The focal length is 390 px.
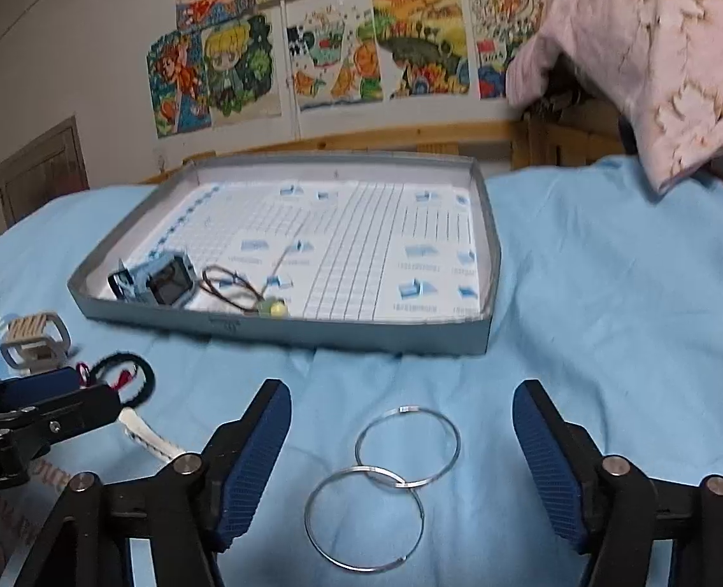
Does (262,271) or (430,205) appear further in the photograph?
(430,205)

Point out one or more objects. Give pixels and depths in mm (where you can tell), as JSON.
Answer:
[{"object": "bed", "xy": [683, 339], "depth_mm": 136}, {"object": "grey tray", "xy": [447, 330], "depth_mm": 212}, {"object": "brown cord bracelet", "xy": [234, 288]}, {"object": "blue watch", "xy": [160, 282], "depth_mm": 268}]

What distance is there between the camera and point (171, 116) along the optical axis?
1171 millimetres

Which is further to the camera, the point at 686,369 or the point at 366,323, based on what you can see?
the point at 366,323

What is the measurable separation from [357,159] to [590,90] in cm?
46.2

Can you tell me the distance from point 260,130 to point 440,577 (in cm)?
126.7

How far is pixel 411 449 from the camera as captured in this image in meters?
0.158

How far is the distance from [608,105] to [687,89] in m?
0.375

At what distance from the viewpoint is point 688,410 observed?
0.341 ft

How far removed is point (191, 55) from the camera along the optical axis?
41.56 inches

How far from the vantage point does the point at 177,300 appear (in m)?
0.285

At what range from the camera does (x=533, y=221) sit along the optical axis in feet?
1.005

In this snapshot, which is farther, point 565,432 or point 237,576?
point 237,576

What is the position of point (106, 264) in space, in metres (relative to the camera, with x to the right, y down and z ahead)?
(-0.254, -0.027, 0.329)

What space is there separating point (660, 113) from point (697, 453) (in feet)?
1.083

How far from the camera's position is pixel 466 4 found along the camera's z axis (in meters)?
0.868

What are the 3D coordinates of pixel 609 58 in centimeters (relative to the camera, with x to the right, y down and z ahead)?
(30.4, -29.8, 35.3)

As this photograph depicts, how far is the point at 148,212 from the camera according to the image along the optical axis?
0.390 meters
